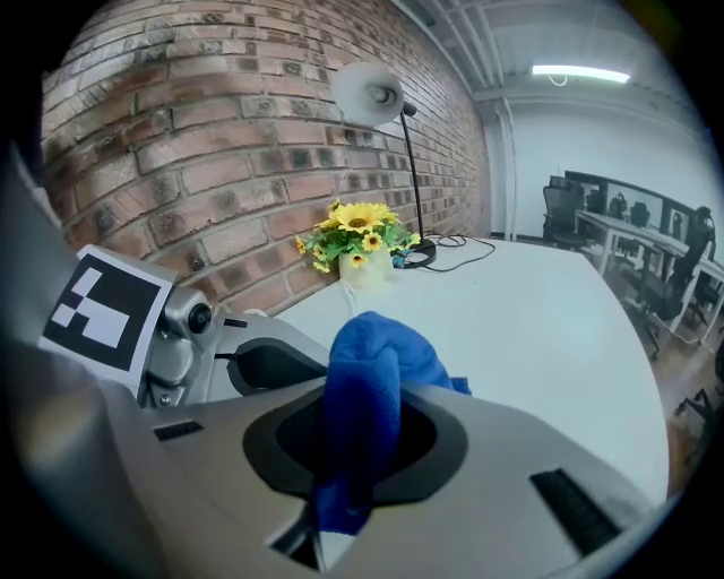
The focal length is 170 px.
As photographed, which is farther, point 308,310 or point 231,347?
point 308,310

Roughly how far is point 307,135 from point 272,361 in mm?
416

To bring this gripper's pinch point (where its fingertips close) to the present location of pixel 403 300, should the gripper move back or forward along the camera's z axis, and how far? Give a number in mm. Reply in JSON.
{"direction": "forward", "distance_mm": 185}

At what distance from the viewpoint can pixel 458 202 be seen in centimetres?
103.4

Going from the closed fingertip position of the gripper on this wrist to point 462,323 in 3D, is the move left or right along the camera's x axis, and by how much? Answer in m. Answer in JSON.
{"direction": "right", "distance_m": 0.148}

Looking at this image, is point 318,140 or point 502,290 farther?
point 318,140

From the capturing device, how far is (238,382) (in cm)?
7.8

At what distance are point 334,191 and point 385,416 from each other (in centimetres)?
41.7

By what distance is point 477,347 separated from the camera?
173 millimetres

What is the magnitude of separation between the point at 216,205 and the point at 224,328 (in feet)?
0.791

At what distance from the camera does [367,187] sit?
43.1cm

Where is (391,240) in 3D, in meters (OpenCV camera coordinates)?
(0.054, -0.082, 0.283)

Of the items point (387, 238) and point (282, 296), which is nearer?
point (387, 238)

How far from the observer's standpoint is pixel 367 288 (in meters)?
0.350

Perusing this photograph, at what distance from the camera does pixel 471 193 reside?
50.30 inches

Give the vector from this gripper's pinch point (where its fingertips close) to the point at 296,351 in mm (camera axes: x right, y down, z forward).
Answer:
(-39, -7, 10)

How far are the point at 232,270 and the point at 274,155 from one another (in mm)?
227

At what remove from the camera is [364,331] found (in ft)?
0.300

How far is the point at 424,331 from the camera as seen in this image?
21.7 centimetres

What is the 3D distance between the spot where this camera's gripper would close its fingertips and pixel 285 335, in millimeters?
54

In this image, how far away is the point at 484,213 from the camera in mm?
1982

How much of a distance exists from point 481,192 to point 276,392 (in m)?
2.525

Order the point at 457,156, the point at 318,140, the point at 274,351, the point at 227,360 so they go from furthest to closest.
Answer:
the point at 457,156
the point at 318,140
the point at 274,351
the point at 227,360

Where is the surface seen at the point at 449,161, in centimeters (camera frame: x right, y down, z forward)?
(54.5, -77.3, 82.6)

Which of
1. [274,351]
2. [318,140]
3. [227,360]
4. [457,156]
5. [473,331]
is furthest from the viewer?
[457,156]

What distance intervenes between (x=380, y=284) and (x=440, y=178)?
31.47 inches

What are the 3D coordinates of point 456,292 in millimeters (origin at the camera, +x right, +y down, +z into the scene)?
(171, 8, 280)
